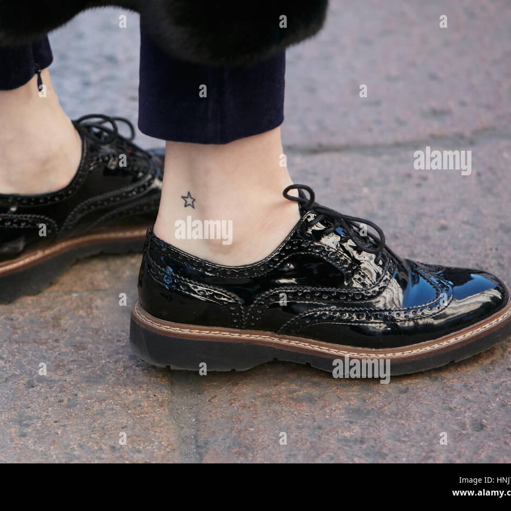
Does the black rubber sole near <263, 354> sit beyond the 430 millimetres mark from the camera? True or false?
true
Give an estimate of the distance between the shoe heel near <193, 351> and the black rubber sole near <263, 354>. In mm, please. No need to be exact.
50 millimetres
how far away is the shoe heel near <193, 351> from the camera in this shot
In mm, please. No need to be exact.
737 millimetres
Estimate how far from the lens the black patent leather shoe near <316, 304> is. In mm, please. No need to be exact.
729 millimetres
